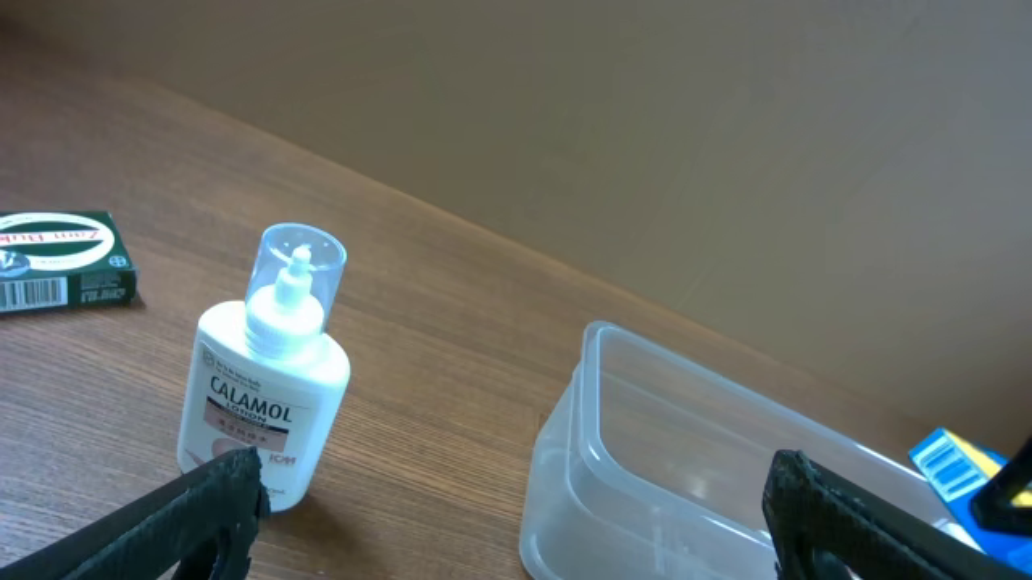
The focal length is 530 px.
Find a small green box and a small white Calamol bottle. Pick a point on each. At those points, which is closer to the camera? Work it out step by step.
Small green box: at (66, 265), depth ≈ 27.6 cm
Small white Calamol bottle: at (270, 369), depth ≈ 19.4 cm
Comparison: 19.4 < 27.6
Answer: small white Calamol bottle
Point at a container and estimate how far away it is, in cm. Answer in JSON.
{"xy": [661, 437], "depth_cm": 36.6}
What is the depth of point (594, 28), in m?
0.509
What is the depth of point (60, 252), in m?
0.281
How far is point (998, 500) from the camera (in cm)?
26.3
